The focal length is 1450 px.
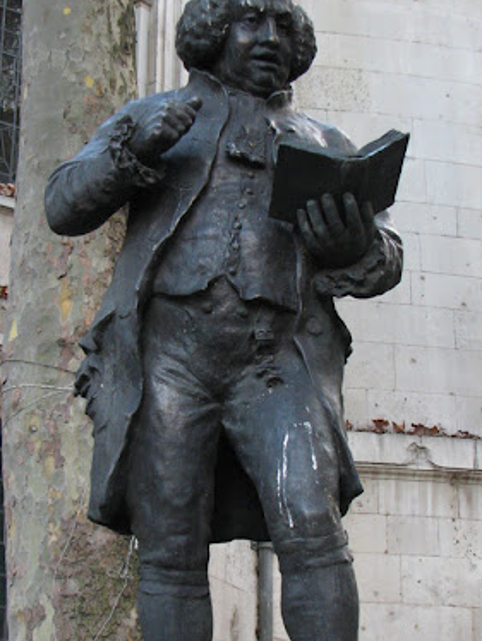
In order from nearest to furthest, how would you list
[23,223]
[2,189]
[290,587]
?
[290,587] → [23,223] → [2,189]

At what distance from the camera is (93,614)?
6205 mm

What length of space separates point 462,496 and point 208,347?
10150 mm

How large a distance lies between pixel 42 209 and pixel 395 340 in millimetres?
7671

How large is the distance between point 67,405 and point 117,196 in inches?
112

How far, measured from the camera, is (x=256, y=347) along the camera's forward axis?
390cm

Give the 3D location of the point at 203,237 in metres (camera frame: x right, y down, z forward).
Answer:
(-0.10, -0.23, 3.98)

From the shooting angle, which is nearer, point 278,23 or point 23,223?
point 278,23

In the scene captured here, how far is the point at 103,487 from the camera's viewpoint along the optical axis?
151 inches

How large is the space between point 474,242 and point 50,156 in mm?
8380

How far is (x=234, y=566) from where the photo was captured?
1259 centimetres

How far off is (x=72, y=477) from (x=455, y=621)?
759 centimetres

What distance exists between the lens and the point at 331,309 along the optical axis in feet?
13.5

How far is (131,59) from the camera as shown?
7806 mm

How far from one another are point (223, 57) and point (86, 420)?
9.25 feet

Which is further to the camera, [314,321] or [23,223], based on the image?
[23,223]

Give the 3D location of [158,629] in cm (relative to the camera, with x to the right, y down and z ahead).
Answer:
(-21, 80, 373)

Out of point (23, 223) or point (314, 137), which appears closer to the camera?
point (314, 137)

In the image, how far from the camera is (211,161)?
4.08m

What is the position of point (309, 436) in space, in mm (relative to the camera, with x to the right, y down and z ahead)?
(180, 303, 3776)

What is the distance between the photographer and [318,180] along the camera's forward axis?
12.5 ft

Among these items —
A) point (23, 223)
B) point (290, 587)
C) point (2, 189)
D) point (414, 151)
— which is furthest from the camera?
point (414, 151)

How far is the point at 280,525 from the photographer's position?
371cm
